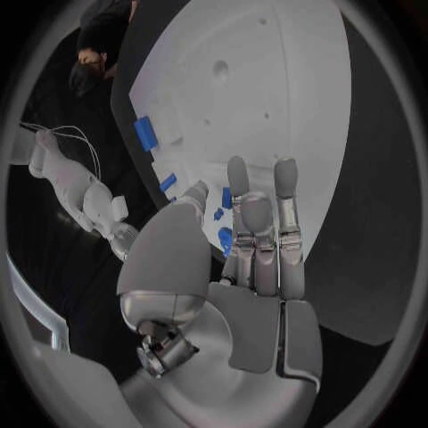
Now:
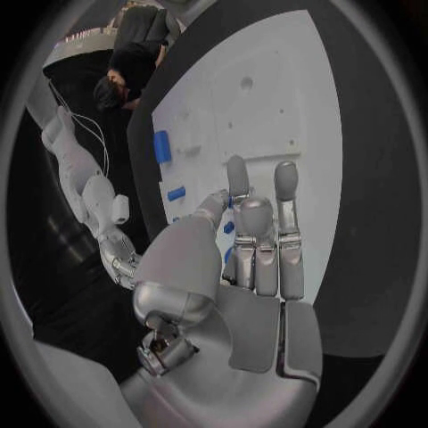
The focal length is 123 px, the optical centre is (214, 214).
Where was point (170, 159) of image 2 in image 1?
[157, 144]
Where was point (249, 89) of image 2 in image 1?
[225, 76]
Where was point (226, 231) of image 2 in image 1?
[216, 218]
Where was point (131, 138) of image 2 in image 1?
[117, 115]
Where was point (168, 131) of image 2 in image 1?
[150, 116]
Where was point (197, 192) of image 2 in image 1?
[187, 178]
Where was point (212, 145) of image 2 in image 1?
[194, 137]
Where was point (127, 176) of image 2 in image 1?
[123, 150]
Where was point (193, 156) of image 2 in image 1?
[178, 144]
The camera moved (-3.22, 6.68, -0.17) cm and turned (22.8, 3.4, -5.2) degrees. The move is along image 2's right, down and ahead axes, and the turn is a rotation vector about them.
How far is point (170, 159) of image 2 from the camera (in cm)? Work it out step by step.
Same point in image 1: (157, 144)
Lens distortion: too large to triangulate
Depth ≈ 26.9 cm
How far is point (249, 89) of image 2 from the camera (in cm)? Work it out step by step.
Same point in image 1: (225, 76)
Lens distortion: too large to triangulate
Depth ≈ 12.0 cm
